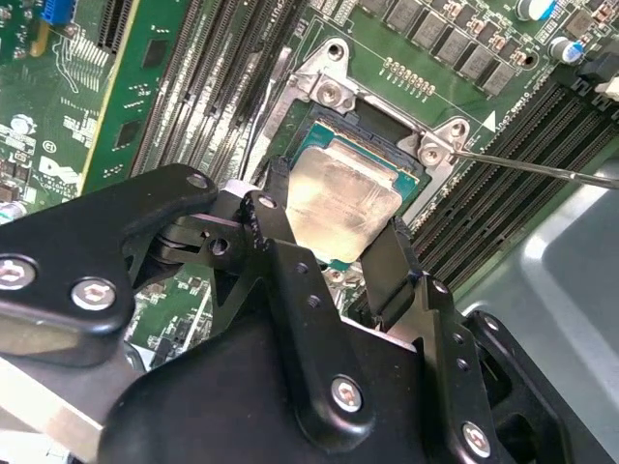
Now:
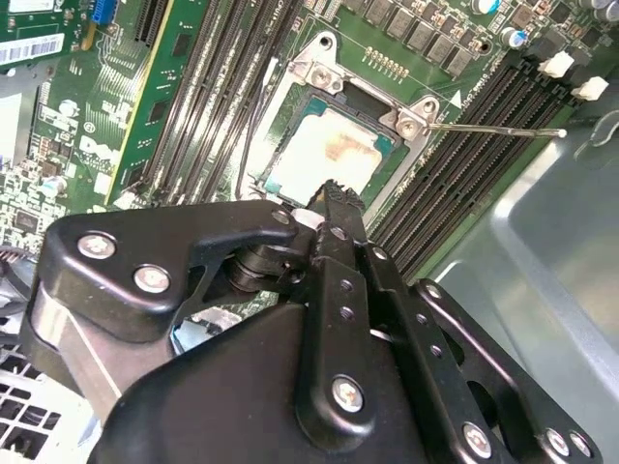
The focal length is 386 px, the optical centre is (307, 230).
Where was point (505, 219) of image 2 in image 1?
[538, 259]
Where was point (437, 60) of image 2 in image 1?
[471, 75]
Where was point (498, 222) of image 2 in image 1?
[529, 261]
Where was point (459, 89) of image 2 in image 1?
[495, 110]
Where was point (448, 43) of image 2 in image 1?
[486, 55]
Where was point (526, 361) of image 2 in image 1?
hidden
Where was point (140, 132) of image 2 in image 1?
[106, 159]
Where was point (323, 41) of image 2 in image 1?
[332, 49]
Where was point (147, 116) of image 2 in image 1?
[114, 140]
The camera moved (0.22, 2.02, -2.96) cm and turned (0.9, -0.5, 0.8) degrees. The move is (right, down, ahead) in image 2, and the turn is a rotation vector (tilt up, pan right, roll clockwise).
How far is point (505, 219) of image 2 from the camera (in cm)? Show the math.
Match in image 1: (538, 259)
Lens distortion: small
Corrected for the turn = (538, 259) rotated by (-0.9, 0.5, -0.8) degrees = (543, 262)
Parallax in y = 262 - 219 = 43 px
Pixels from centre = 262 - 230 = 32 px
Depth = (focal length × move down - pixels from centre × move ahead) / parallax = (386 × 2.02 - 32 × (-2.96)) / 43 = (779.72 - (-94.72)) / 43 = 874.44 / 43 = 20.3 cm
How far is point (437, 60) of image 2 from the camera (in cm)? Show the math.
Match in image 1: (471, 75)
Lens distortion: small
Corrected for the turn = (471, 75) rotated by (-0.9, 0.5, -0.8) degrees = (472, 79)
Parallax in x = 472 - 437 = 35 px
Pixels from centre = 472 - 307 = 165 px
Depth = (focal length × move right - pixels from centre × move ahead) / parallax = (386 × 0.22 - 165 × (-2.96)) / 35 = (84.92 - (-488.4)) / 35 = 573.32 / 35 = 16.4 cm
